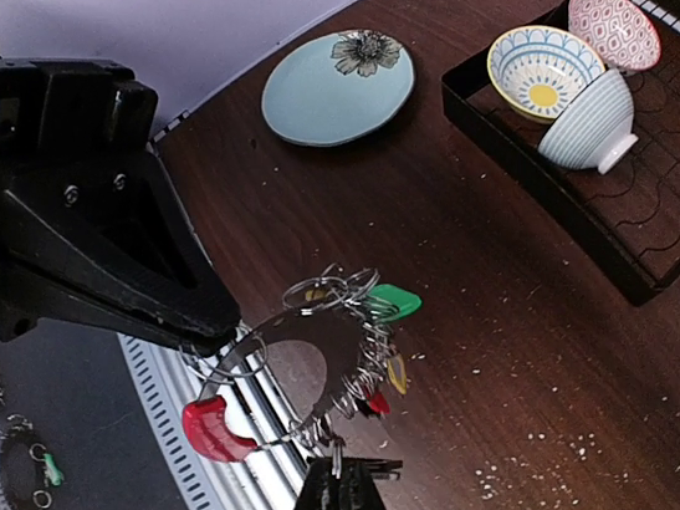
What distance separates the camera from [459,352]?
0.354 metres

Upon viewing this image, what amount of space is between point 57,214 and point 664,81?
571 millimetres

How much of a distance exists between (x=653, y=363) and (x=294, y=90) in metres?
0.508

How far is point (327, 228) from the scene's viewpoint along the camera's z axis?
17.19 inches

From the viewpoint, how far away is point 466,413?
33.2cm

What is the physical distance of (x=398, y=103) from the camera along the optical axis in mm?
447

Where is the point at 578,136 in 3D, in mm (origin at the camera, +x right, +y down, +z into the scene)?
(199, -98, 303)

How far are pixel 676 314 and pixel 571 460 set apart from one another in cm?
16.7

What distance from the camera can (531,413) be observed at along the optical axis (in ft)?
1.037

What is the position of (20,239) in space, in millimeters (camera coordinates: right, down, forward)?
(-91, -4, 97)

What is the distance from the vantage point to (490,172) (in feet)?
1.345

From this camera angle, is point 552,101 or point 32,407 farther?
point 32,407

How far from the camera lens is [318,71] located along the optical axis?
0.520 metres

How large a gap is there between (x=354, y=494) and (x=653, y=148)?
0.449 metres

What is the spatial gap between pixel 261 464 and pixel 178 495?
0.347 ft

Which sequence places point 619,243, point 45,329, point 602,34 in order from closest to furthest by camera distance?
point 619,243, point 602,34, point 45,329

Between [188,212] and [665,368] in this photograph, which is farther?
[188,212]

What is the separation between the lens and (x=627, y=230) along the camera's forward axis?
32.7 cm

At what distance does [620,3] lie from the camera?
0.355 meters

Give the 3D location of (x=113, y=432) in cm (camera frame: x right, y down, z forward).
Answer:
(-26.1, 20.6, 41.1)

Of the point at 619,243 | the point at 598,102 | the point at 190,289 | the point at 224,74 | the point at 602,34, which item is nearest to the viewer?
the point at 190,289

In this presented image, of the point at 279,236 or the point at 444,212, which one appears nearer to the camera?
the point at 444,212

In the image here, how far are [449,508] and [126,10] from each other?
0.696 m
